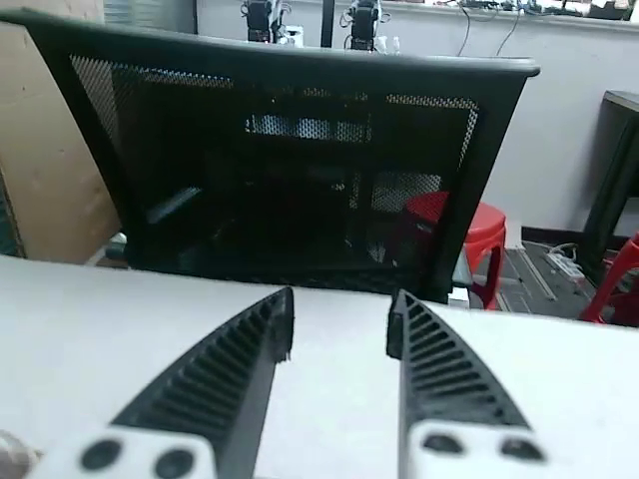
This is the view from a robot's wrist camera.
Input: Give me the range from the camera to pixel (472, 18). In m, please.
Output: 1.765 meters.
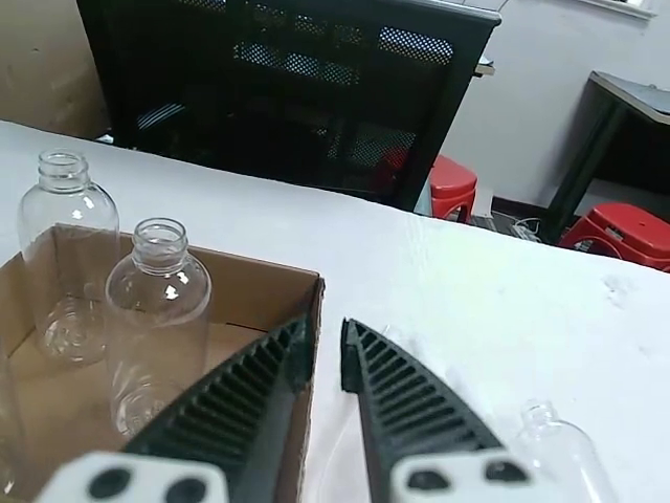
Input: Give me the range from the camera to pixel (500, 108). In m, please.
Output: 2.054 meters.
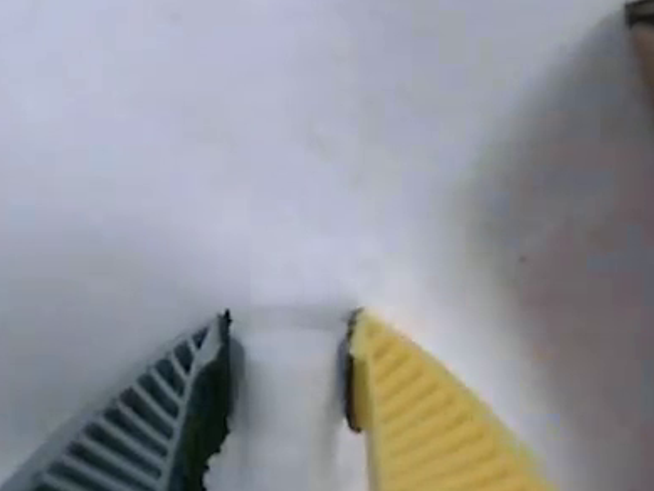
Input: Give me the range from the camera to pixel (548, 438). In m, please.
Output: 0.160 meters.
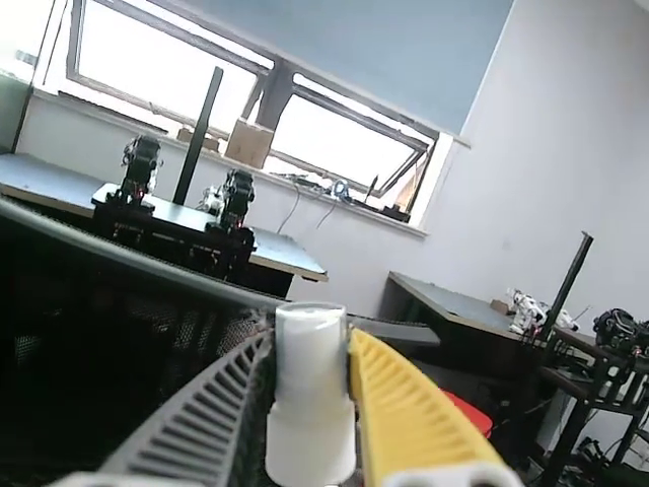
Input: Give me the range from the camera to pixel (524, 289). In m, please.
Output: 2.778 meters.
